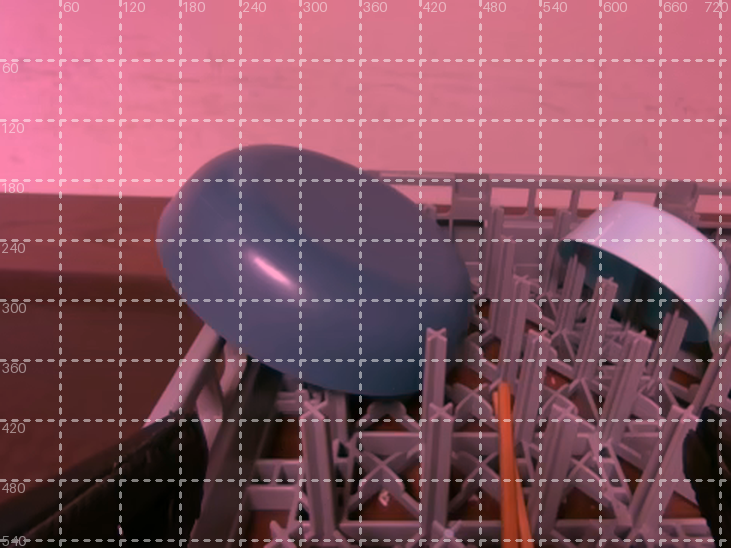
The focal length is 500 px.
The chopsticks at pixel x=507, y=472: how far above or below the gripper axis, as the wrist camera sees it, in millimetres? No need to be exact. Down by 128 millimeters
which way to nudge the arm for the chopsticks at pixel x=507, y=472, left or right Right
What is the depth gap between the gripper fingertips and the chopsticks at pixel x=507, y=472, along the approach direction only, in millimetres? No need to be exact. 116 millimeters
